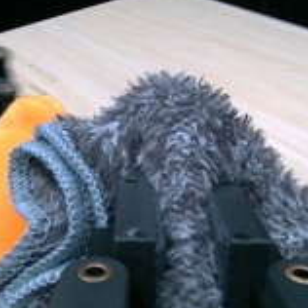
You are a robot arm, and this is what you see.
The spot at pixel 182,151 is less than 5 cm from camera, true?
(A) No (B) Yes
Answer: (A) No
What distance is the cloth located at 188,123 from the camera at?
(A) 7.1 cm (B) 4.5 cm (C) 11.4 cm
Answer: (C) 11.4 cm
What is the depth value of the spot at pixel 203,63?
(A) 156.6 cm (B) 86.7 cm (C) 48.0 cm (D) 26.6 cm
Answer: (C) 48.0 cm
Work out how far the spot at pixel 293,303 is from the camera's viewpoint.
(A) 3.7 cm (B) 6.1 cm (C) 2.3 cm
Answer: (B) 6.1 cm
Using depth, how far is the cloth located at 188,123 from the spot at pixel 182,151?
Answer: 1.4 cm
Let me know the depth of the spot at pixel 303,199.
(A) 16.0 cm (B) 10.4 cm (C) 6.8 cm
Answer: (B) 10.4 cm
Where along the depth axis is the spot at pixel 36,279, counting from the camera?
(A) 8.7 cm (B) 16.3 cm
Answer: (A) 8.7 cm
